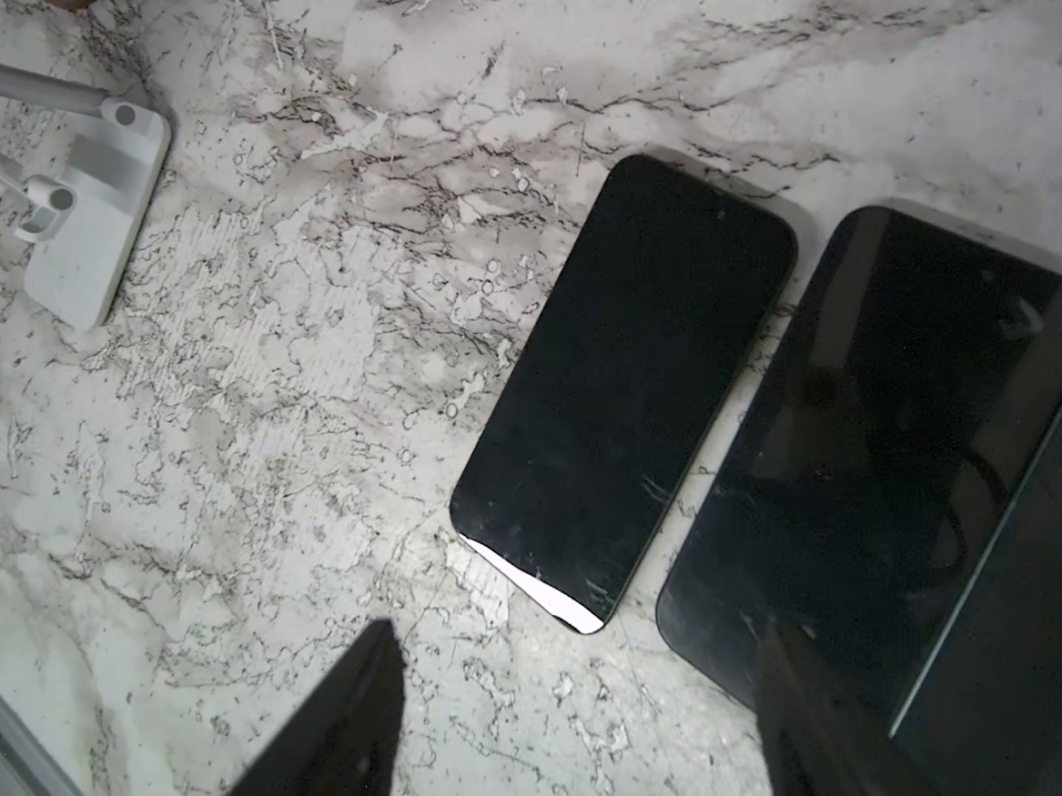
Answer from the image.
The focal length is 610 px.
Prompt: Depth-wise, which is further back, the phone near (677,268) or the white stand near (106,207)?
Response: the white stand

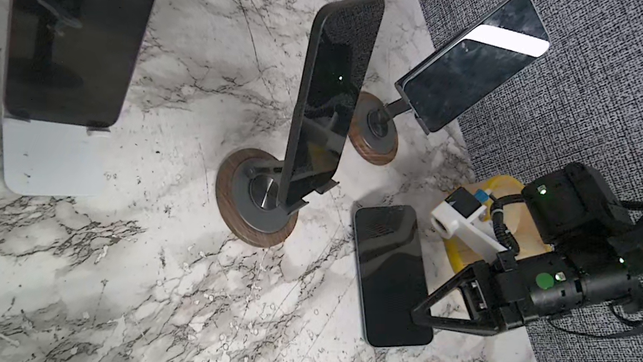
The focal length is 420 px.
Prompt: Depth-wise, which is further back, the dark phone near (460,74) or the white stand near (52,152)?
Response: the dark phone

